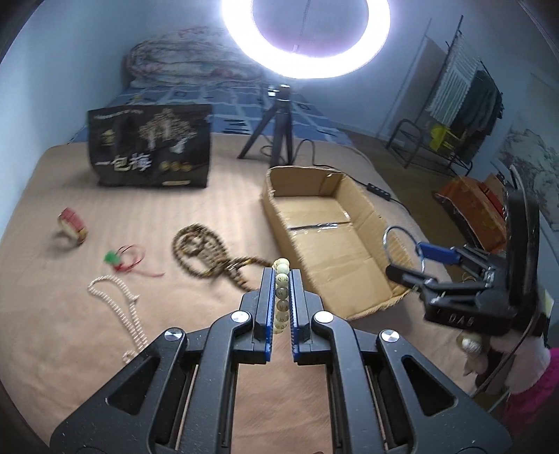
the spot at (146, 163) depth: 30.4 cm
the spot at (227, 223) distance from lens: 32.7 cm
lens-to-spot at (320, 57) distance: 26.9 cm
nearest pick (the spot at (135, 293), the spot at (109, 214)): the spot at (135, 293)
